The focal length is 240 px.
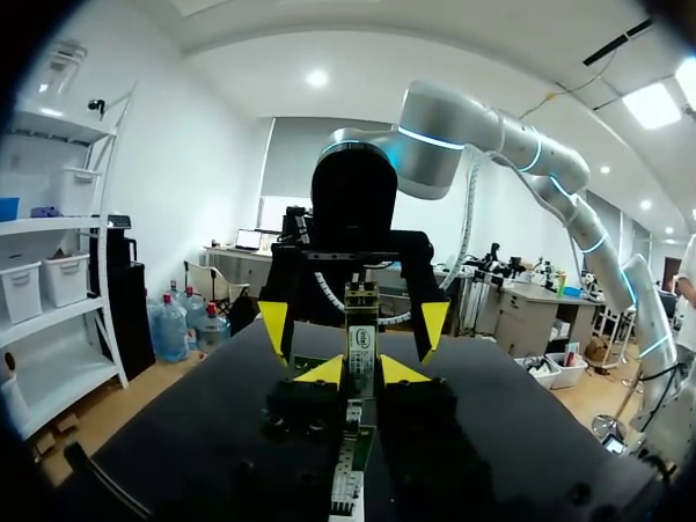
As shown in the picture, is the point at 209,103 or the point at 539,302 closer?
the point at 539,302

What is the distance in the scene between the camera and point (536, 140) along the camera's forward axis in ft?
0.941

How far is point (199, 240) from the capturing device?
2.329 metres

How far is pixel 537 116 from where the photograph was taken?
5.246ft

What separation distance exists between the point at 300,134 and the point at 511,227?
3.122 metres

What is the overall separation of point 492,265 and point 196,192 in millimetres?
2982

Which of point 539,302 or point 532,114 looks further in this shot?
point 532,114

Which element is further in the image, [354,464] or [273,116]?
[273,116]

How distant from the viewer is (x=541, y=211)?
262.8cm

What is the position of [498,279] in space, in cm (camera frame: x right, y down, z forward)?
(133.5, 16.1, 186.8)

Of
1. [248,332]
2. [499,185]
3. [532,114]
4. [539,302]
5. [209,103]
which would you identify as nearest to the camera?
[248,332]

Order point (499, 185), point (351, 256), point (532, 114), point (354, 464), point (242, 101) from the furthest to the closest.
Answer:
point (499, 185), point (242, 101), point (532, 114), point (351, 256), point (354, 464)

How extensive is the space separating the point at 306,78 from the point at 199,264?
228.4 centimetres

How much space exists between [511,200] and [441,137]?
3284 mm

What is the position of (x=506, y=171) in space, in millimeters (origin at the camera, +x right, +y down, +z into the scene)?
(2174, -1256, 2688)

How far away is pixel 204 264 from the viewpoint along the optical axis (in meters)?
2.455

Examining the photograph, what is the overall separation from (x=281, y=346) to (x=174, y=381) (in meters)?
1.630

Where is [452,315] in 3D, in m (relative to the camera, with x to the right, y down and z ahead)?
(1.195, 0.626, 2.575)

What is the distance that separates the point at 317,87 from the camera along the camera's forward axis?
2.131 m

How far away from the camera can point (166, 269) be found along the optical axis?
1832 millimetres

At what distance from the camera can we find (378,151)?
6.88 inches

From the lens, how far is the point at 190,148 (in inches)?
73.71

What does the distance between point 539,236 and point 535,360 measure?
2.047 meters
